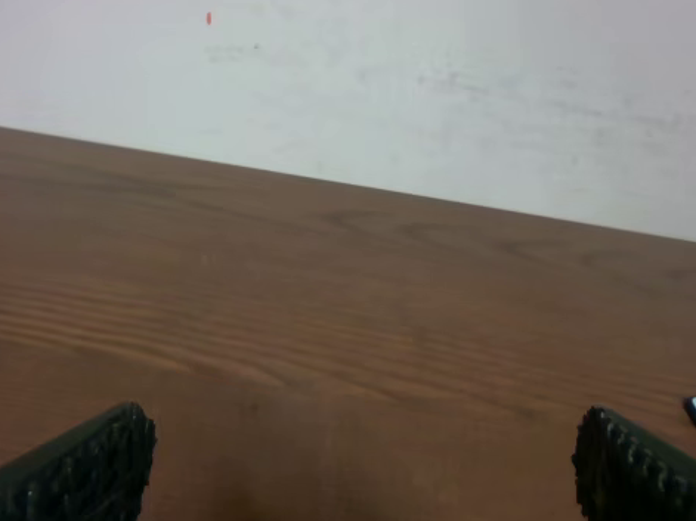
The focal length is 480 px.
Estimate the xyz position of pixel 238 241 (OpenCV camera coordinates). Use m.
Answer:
(-0.102, -0.018, 0.457)

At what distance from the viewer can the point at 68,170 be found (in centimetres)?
52.9

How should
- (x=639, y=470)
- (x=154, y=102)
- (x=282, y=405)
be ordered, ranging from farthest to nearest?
(x=154, y=102) → (x=282, y=405) → (x=639, y=470)

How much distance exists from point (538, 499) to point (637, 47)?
48.7 cm

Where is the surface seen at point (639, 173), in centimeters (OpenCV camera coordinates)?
(36.3, -10.9, 58.0)

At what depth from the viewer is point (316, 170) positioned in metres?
0.602

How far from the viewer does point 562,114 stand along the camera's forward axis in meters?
0.549

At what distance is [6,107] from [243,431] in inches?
21.25

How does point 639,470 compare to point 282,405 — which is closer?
point 639,470

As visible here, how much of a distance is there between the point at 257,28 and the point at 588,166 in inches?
16.56

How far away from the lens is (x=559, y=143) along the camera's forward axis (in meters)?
0.567

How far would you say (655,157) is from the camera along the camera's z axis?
0.568 metres

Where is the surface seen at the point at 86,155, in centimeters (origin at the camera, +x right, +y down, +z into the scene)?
(-30.1, -12.1, 56.4)

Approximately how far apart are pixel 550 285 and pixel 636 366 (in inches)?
4.51

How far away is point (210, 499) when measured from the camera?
0.243 m

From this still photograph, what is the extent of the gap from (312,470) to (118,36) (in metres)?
0.507

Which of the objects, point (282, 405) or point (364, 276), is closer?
point (282, 405)

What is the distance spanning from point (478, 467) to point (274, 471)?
0.119 m

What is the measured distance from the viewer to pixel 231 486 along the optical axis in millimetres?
251

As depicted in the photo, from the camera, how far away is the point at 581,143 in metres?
0.565

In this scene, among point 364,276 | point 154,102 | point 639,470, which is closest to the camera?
point 639,470

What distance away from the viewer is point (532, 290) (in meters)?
0.458

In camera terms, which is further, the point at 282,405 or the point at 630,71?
the point at 630,71
